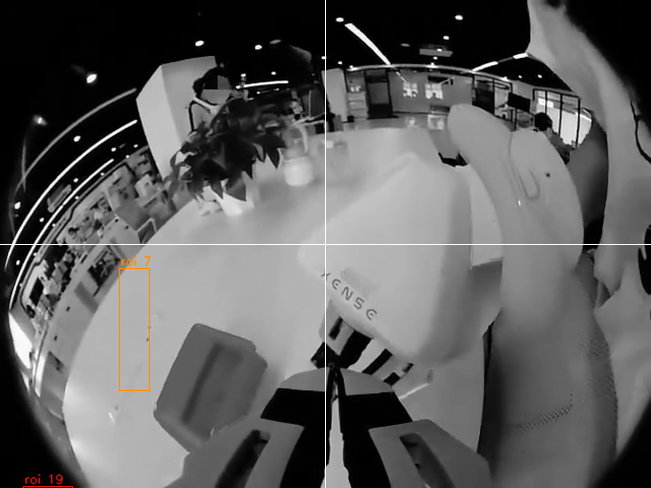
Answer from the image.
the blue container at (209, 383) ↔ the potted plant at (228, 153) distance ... 48.0cm
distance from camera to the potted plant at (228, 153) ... 41.8cm
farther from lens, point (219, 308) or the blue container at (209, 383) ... point (219, 308)
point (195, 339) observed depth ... 25.2cm
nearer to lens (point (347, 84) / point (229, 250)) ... point (229, 250)
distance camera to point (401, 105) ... 388.7cm
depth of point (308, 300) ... 32.7cm
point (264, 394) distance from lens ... 22.6cm
